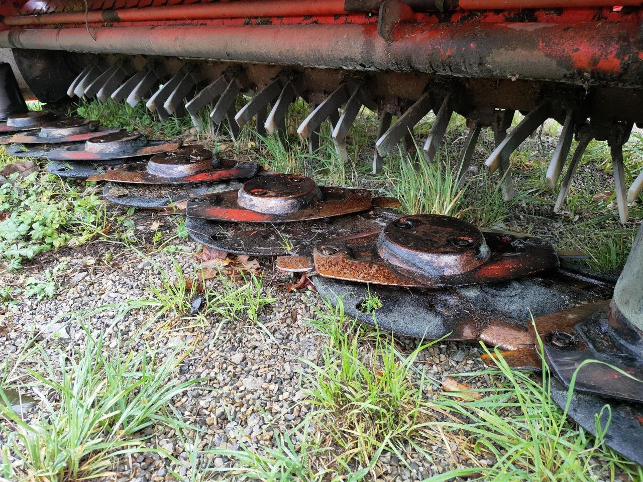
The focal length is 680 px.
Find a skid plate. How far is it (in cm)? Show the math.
Pixel: (285, 232)
Edge pixels: (193, 238), (397, 215)
Size in pixels = sqrt((397 - 193)^2 + (238 - 215)^2) = 205 px
True size: about 36.8 cm
Depth = focal length * true size / size in pixels = 680 * 36.8 / 205 = 122.1 cm
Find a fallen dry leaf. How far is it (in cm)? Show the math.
Pixel: (460, 388)
Edge pixels: (442, 380), (481, 397)
Size in pixels = sqrt((481 - 442)^2 + (397 - 380)^2) = 43 px
True size: about 5.7 cm
Depth = focal length * true size / size in pixels = 680 * 5.7 / 43 = 90.1 cm
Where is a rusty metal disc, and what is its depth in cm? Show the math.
Pixel: (427, 261)
Edge pixels: (313, 255), (556, 255)
Size in pixels = 556 - 313 = 243 px
True size: about 36.3 cm
Depth = focal length * true size / size in pixels = 680 * 36.3 / 243 = 101.6 cm
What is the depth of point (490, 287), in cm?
101.6
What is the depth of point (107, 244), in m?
1.324
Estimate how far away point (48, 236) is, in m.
1.331
